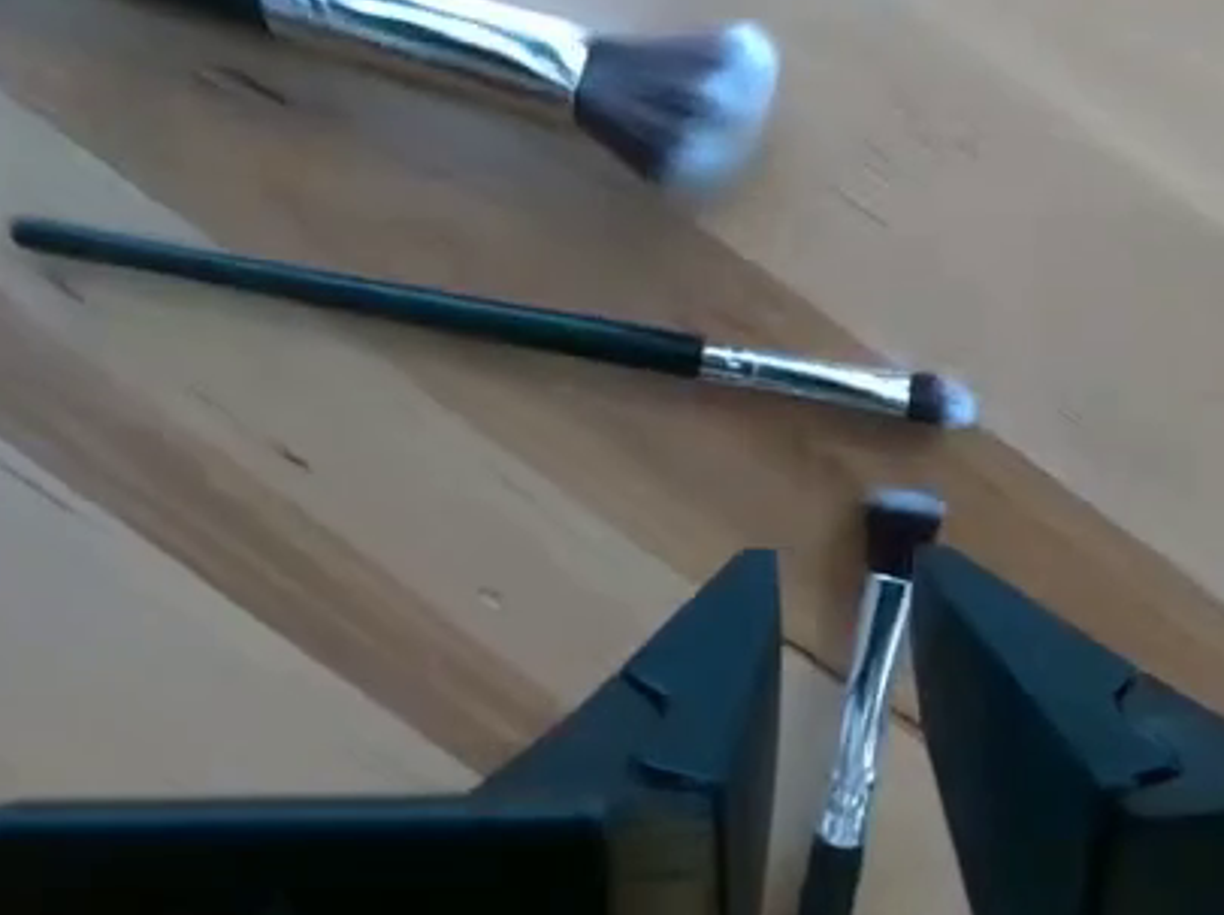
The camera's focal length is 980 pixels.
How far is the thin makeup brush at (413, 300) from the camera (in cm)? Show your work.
Physical span ≈ 14.0 cm
Edges: (12, 225), (975, 407)
Span in the image = √((975 - 12)² + (407 - 225)²) = 980 px
Distance from the camera = focal length · physical span / span in the image = 980 · 14.0 / 980 = 14.0 cm
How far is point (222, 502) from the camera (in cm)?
14.1
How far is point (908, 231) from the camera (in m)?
0.138
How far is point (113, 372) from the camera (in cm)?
14.0
